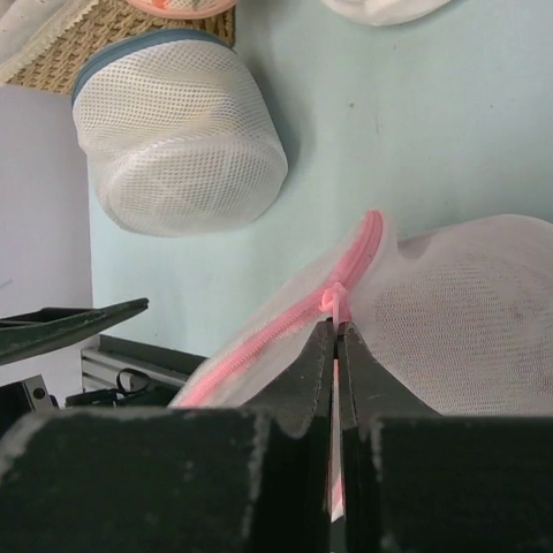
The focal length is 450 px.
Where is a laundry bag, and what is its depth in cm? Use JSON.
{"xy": [180, 143], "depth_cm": 33.6}
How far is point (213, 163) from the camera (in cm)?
35.1
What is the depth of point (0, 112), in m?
0.696
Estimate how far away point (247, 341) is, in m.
0.159
